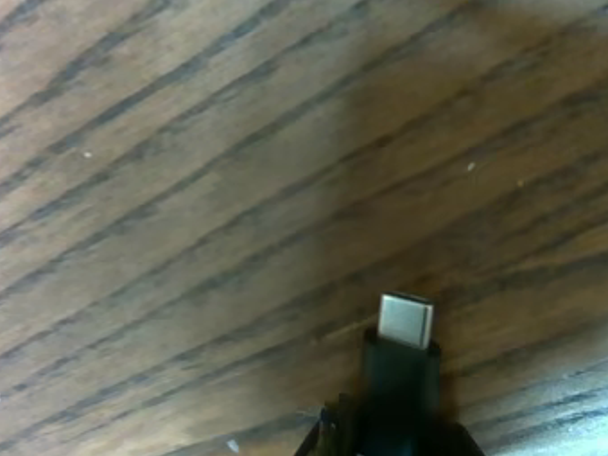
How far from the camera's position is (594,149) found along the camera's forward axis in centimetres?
7.5

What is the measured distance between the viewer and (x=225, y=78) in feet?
0.285

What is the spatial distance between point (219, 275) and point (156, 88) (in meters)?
0.030

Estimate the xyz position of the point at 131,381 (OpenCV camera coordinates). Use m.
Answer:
(-0.029, 0.027, 0.106)

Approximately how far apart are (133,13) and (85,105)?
16mm

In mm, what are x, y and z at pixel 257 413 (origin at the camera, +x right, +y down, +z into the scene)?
(-8, 32, 102)

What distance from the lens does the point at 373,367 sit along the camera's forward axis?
0.293 feet

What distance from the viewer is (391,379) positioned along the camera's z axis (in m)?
0.088

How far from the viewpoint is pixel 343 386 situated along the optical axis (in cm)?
9.6

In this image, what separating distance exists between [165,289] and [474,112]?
56mm

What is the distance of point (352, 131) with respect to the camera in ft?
0.276

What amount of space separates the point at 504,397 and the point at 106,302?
0.220 ft

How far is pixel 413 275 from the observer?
0.287ft

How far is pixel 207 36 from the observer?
0.086 m

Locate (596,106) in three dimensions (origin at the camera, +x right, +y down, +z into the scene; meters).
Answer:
(0.040, -0.017, 0.074)

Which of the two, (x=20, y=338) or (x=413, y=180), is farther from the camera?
(x=20, y=338)

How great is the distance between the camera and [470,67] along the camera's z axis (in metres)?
0.077

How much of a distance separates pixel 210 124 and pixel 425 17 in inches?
1.37

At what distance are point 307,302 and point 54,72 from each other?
0.166ft

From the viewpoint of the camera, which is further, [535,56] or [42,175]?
[42,175]
